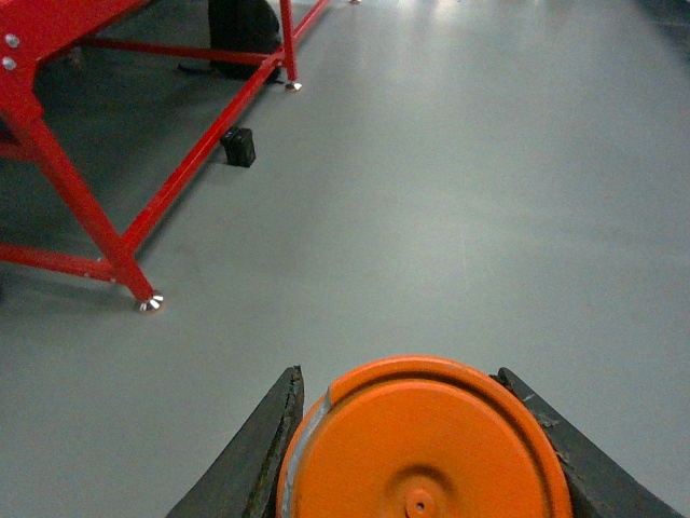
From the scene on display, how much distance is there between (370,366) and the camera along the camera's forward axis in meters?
0.075

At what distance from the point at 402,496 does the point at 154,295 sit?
1337mm

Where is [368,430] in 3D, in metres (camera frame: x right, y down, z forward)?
(0.003, 0.026, 0.070)

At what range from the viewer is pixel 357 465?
0.068 meters

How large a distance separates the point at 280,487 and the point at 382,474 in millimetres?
16

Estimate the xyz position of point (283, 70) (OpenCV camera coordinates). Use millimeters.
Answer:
(-373, -1071, 2331)

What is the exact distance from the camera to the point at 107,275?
1173 mm

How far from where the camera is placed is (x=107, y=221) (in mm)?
1020

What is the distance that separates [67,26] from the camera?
828mm

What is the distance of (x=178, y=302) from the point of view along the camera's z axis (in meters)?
1.298

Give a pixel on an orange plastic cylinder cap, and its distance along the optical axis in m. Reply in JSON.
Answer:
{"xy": [426, 454], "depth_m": 0.067}

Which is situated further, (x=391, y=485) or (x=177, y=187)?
(x=177, y=187)

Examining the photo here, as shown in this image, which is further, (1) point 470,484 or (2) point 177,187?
(2) point 177,187

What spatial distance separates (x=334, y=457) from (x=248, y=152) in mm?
1764

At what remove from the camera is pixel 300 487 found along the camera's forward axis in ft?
0.222

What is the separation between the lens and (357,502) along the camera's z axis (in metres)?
0.066
